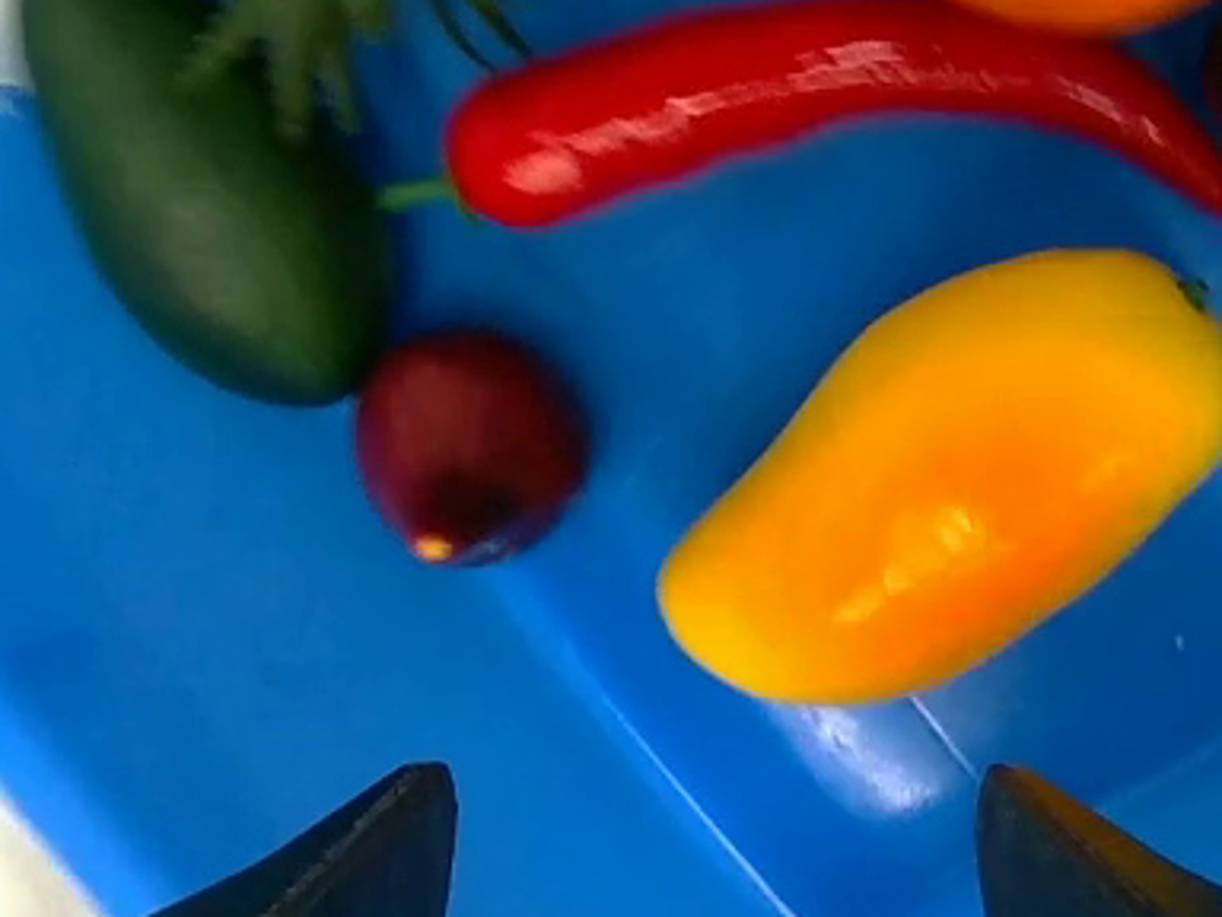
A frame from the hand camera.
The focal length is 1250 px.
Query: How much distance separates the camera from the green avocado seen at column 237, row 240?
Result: 24.6 cm
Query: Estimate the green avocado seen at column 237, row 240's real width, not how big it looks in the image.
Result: 4.8 cm
